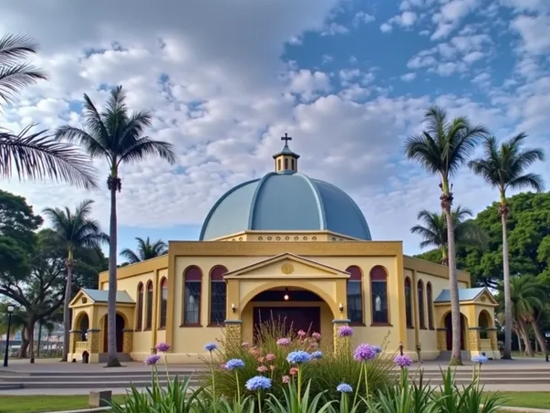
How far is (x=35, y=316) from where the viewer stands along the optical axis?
45.1 m

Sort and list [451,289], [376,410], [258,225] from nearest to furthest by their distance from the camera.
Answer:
[376,410] → [451,289] → [258,225]

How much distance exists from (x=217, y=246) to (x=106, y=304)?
804 cm

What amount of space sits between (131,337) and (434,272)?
16575mm

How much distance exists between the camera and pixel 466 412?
8185 mm

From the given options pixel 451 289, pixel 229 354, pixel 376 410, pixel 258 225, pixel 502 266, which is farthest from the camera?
pixel 502 266

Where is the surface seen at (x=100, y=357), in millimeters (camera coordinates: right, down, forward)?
(-9072, 7877, 29248)

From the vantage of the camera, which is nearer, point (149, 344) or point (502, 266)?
point (149, 344)

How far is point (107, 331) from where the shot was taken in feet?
99.2

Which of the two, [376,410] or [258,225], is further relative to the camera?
[258,225]

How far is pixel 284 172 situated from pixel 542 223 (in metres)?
24.0

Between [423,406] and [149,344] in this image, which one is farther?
[149,344]

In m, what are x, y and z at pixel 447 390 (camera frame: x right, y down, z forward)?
(2.55, 2.72, 8.11)

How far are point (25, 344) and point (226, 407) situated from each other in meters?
48.0

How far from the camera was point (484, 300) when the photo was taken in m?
30.0

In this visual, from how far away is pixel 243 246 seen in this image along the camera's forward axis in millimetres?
26456

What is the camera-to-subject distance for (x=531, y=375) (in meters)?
18.9

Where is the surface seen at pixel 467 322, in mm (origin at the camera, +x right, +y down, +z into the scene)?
(10198, 6115, 29063)

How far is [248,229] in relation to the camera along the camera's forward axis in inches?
1129

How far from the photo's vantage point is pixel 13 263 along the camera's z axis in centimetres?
3333

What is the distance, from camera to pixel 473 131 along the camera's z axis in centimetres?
2430

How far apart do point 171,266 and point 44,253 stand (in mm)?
19234

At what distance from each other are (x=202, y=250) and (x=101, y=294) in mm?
7689
